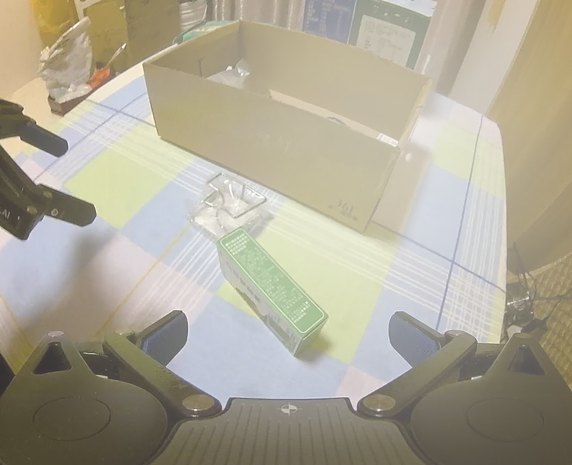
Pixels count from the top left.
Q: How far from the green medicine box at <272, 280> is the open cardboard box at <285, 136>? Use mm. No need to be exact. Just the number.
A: 147
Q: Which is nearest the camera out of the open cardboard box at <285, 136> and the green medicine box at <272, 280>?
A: green medicine box
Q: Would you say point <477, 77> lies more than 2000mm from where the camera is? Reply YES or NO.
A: NO
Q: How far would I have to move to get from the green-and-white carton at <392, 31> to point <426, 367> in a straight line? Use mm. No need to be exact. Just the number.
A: 512
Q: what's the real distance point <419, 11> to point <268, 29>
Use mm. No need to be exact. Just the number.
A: 251
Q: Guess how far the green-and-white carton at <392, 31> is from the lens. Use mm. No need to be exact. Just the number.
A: 403
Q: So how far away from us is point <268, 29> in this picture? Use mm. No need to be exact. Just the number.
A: 421
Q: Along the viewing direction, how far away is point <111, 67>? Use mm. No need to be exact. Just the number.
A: 989
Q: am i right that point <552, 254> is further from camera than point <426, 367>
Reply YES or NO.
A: YES
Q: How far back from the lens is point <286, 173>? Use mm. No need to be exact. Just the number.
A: 347
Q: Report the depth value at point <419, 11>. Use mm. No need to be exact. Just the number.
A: 369
